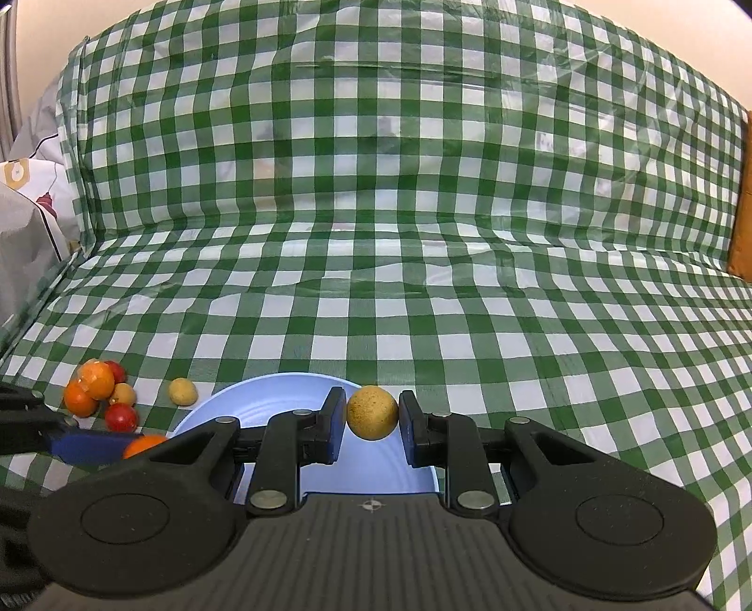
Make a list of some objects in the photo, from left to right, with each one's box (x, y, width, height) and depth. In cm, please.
orange round fruit: [78, 360, 37, 40]; 24.1 cm
red cherry tomato: [105, 403, 33, 29]; 24.1 cm
red cherry tomato: [105, 360, 22, 24]; 28.0 cm
blue plate: [172, 373, 267, 129]; 24.6 cm

